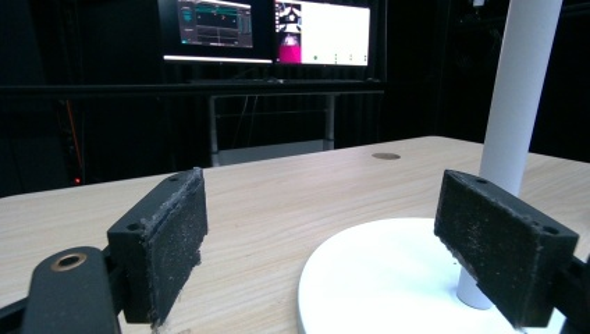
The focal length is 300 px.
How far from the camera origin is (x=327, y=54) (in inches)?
50.83

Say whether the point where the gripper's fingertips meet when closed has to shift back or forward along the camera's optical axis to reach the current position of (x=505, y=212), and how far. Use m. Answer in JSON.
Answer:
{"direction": "back", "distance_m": 0.039}

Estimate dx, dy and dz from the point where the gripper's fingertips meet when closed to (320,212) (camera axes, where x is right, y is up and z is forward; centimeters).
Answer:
(1.7, -4.0, 20.6)

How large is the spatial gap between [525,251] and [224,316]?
0.164m

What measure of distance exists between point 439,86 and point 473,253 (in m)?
1.225

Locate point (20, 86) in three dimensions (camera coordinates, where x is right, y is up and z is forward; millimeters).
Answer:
(-741, 216, 808)

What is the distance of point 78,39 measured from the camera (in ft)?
3.470

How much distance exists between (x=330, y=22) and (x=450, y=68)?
510 mm

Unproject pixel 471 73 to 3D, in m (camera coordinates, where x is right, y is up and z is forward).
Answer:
(0.662, 0.355, 1.129)

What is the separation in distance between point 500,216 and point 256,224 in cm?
23.9

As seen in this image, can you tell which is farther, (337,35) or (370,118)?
(370,118)

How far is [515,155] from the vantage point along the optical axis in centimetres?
15.1

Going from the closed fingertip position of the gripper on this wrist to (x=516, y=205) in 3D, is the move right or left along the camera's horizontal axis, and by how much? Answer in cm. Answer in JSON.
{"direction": "right", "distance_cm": 4.6}

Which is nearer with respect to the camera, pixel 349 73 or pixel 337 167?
pixel 337 167

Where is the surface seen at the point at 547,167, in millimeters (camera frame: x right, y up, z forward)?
(391, -1, 464)

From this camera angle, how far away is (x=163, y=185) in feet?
0.276

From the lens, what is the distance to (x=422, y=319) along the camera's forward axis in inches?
6.49

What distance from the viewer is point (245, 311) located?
186 millimetres

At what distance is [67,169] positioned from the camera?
3.503 ft

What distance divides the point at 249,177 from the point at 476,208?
1.191 ft

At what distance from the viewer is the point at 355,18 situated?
1.307 m

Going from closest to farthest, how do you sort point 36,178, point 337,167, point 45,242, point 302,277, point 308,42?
point 302,277
point 45,242
point 337,167
point 36,178
point 308,42

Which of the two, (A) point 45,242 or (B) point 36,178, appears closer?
(A) point 45,242

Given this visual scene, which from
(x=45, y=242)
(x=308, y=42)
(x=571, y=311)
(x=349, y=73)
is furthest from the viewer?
(x=349, y=73)

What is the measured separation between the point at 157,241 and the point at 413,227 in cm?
23.9

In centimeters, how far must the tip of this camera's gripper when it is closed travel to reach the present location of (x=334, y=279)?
10.7

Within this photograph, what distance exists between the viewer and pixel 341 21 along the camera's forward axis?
1276mm
